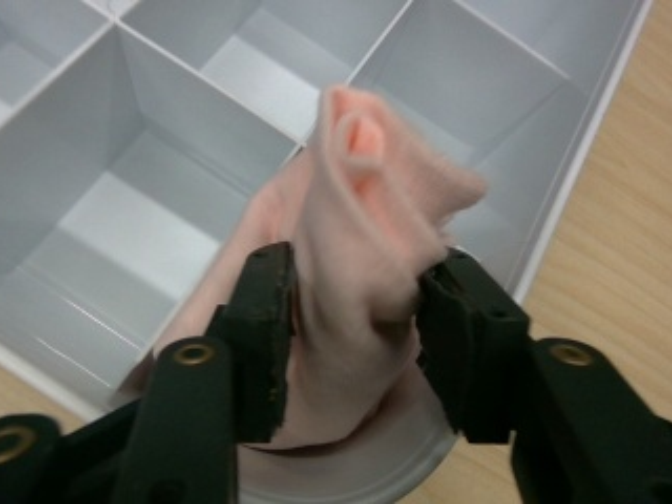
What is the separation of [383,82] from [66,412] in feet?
0.563

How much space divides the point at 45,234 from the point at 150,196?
3.7cm

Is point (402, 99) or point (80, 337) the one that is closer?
point (80, 337)

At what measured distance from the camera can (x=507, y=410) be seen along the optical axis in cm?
7.2

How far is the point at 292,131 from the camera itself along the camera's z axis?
191 millimetres

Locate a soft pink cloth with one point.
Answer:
(376,200)

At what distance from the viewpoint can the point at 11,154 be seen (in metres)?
0.117

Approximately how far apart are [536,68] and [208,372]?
0.149m

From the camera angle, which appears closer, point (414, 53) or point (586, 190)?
point (414, 53)

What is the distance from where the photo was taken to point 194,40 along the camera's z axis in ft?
0.563

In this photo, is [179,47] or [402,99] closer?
[179,47]

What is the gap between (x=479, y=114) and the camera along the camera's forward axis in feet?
0.605

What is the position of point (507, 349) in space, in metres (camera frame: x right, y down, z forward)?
(0.026, 0.015, 0.069)

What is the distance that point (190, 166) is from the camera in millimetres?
174

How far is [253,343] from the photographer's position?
69 millimetres

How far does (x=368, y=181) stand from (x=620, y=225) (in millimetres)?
185

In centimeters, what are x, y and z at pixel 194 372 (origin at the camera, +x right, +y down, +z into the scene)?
(-2.0, 1.7, 6.2)

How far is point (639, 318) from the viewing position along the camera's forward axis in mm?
206
